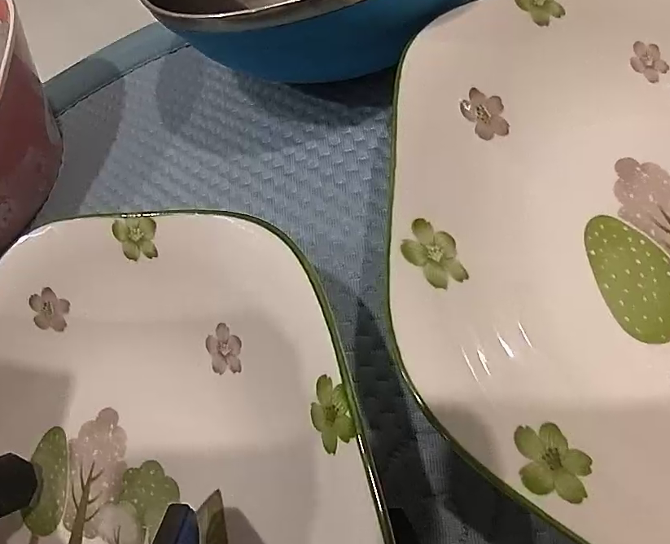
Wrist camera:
Can you see the white square plate? Yes or no? Yes
